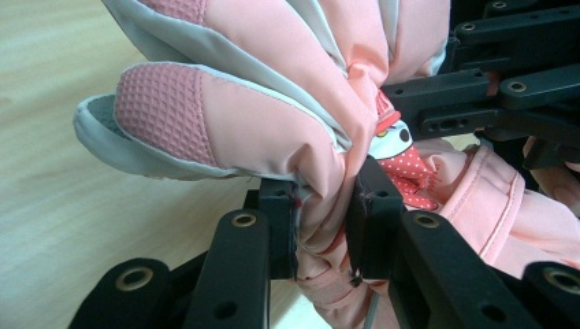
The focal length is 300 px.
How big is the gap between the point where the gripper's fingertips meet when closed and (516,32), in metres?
0.101

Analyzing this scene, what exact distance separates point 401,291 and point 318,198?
32 mm

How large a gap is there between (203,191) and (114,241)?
66 mm

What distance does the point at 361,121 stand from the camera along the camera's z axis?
0.083m

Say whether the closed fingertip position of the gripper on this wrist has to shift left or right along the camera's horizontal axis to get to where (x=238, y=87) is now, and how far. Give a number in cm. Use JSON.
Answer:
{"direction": "left", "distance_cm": 2.2}

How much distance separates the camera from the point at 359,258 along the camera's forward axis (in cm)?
8.2

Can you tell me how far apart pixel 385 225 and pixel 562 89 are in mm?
72

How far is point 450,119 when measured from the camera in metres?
0.090

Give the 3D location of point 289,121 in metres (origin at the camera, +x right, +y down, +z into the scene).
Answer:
(0.000, -0.011, 0.077)

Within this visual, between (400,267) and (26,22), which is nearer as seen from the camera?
(400,267)

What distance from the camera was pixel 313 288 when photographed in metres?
0.106

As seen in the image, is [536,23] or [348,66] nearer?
[348,66]

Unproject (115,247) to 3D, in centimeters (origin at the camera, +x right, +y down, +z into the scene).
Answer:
(-11.1, 5.3, 18.8)

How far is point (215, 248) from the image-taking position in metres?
0.063

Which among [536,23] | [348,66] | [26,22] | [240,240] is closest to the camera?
[240,240]

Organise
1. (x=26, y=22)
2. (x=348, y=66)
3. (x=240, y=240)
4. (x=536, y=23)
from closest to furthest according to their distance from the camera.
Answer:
(x=240, y=240) < (x=348, y=66) < (x=536, y=23) < (x=26, y=22)

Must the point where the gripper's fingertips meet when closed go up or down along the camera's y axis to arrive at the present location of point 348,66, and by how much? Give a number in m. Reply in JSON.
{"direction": "up", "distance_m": 0.036}

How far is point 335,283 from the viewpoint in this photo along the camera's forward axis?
0.100 metres

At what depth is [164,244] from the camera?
20.0cm

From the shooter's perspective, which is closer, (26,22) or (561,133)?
(561,133)

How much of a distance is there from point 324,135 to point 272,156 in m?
0.015

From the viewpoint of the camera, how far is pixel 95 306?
0.172 ft

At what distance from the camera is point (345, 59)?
0.281 feet

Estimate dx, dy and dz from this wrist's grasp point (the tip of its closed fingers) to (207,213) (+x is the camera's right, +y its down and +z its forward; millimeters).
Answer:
(-71, 28, 105)

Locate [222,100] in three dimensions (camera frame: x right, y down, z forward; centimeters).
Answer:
(-1.7, -1.6, 7.3)

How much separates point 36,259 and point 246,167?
0.563ft

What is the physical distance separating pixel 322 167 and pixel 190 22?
0.048 metres
